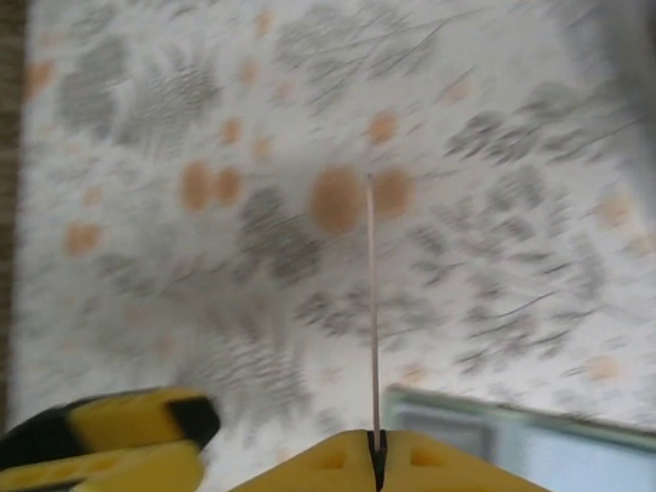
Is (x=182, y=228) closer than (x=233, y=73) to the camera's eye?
No

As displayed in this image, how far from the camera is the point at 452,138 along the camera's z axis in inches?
11.06

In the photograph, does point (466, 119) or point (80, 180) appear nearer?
point (466, 119)

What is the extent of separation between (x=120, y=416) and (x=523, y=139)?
0.217 meters

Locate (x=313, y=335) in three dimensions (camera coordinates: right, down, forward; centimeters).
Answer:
(-0.8, 5.5, 34.5)

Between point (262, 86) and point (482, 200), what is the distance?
0.618ft

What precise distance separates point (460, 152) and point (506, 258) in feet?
0.193

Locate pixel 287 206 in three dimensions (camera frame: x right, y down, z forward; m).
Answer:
(-0.025, -0.025, 0.364)

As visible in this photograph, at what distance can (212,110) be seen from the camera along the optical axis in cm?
42.4

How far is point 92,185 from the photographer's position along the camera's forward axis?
1.830 ft

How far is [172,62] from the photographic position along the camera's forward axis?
465 mm

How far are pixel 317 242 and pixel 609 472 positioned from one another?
0.653ft

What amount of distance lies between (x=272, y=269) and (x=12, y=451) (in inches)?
7.14

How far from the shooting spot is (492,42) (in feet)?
0.875

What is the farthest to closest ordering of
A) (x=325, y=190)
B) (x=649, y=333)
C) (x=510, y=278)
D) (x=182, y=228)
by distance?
(x=182, y=228)
(x=325, y=190)
(x=510, y=278)
(x=649, y=333)

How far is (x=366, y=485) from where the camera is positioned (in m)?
0.072

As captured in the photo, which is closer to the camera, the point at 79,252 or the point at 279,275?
the point at 279,275

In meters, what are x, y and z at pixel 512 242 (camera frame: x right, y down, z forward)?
(0.087, -0.002, 0.257)

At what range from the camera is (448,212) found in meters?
0.282

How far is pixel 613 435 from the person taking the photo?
0.732ft

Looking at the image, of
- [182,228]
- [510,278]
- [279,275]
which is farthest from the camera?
[182,228]

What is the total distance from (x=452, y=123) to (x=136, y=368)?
0.351 meters

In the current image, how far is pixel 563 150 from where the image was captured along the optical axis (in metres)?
0.241
